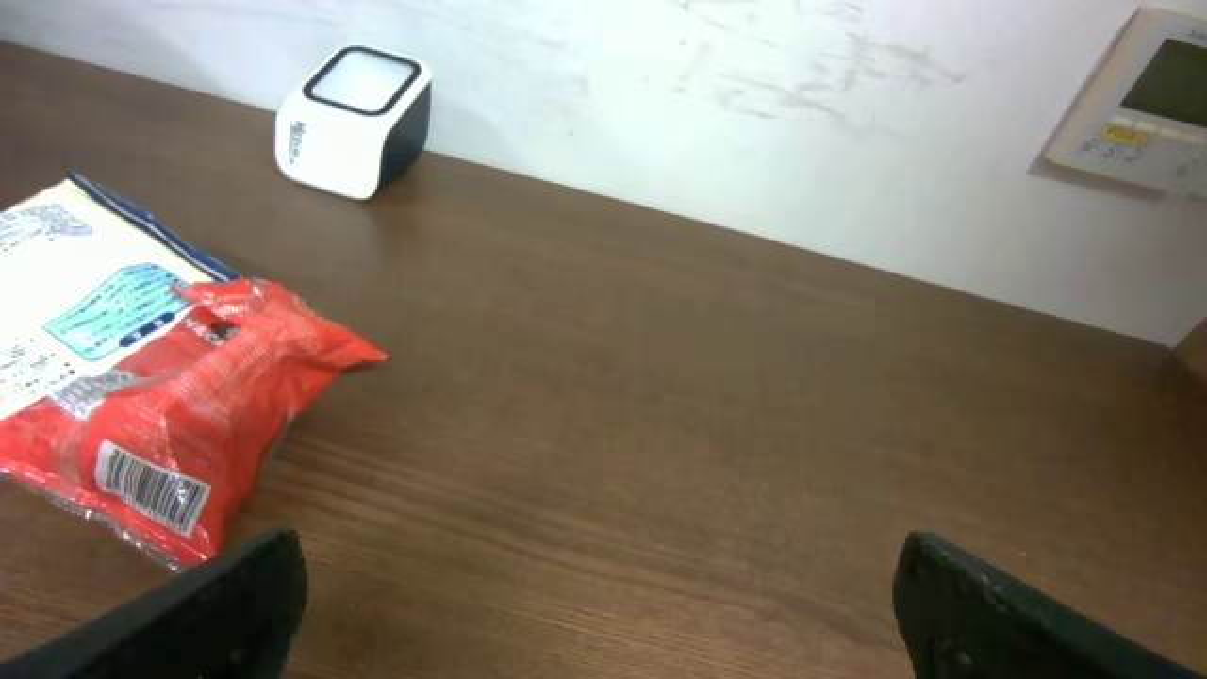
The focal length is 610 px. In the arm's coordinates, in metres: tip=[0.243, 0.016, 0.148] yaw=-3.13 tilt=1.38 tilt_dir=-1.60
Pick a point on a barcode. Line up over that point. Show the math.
Barcode: at (153, 485)
Where the gripper would land: below the image
Error right in the image ≈ -0.145 m
Error up in the image ≈ 0.094 m
Image right, in the arm's axes = (cos(yaw), sin(yaw)) = (cos(-3.13), sin(-3.13)) = (-1.000, -0.012)
Image up, in the arm's axes = (-sin(yaw), cos(yaw)) = (0.012, -1.000)
Move = error right · image right + error up · image up = -0.145 · (-1.000, -0.012) + 0.094 · (0.012, -1.000) = (0.146, -0.092) m
New position = tip + move = (0.243, 0.016) + (0.146, -0.092) = (0.389, -0.076) m
Distance to move = √(0.146² + (-0.092)²) = 0.173 m
Already lined up (within 0.02 m)? 0.173 ≥ 0.02, so no
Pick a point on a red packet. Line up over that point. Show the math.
Red packet: at (180, 408)
Where the gripper would land: below the image
Error right in the image ≈ -0.143 m
Error up in the image ≈ 0.114 m
Image right, in the arm's axes = (cos(yaw), sin(yaw)) = (cos(-3.13), sin(-3.13)) = (-1.000, -0.012)
Image up, in the arm's axes = (-sin(yaw), cos(yaw)) = (0.012, -1.000)
Move = error right · image right + error up · image up = -0.143 · (-1.000, -0.012) + 0.114 · (0.012, -1.000) = (0.144, -0.112) m
New position = tip + move = (0.243, 0.016) + (0.144, -0.112) = (0.387, -0.096) m
Distance to move = √(0.144² + (-0.112)²) = 0.182 m
Already lined up (within 0.02 m)? 0.182 ≥ 0.02, so no
